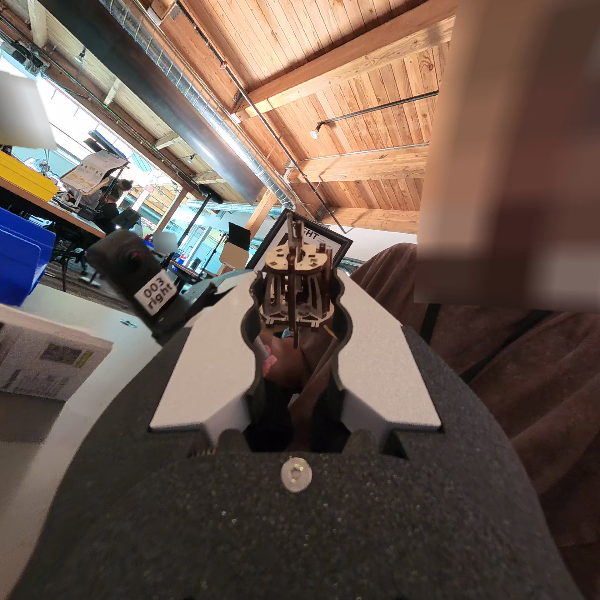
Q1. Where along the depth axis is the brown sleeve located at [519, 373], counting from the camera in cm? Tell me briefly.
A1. I'd say 27 centimetres.

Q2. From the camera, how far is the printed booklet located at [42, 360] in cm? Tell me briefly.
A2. About 19 centimetres.

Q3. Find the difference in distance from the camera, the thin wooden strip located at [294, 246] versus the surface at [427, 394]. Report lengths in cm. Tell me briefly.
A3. 6 centimetres farther.

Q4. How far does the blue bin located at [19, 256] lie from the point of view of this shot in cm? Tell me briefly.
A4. It's about 28 centimetres away.

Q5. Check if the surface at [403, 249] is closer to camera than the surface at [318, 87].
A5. yes

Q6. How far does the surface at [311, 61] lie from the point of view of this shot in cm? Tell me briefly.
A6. Approximately 272 centimetres.

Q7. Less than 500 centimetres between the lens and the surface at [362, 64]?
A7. yes

